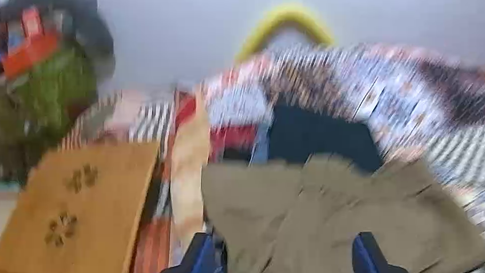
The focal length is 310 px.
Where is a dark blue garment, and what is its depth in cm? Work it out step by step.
Position in the image: (322, 139)
Edges: (268, 131), (376, 145)
Apparent span = √((376 − 268)² + (145 − 131)²) = 109 px
Actual span ≈ 17.8 cm
Distance = focal length × actual span ÷ apparent span = 310 × 17.8 ÷ 109 = 50.6 cm
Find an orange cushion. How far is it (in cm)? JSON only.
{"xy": [70, 239], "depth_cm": 42.9}
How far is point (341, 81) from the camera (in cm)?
64.9
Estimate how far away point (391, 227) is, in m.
0.34
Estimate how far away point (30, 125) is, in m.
0.98
